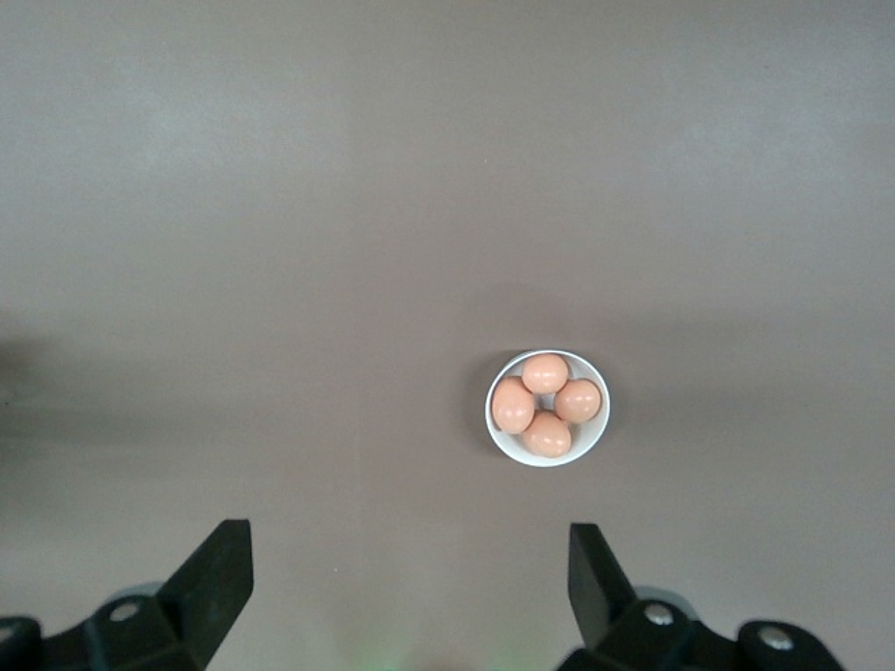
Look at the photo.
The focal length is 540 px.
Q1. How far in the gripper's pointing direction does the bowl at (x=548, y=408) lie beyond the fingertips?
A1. ~37.0 centimeters.

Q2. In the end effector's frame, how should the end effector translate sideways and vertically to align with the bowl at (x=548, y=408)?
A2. Right 11.2 centimeters, down 5.4 centimeters.

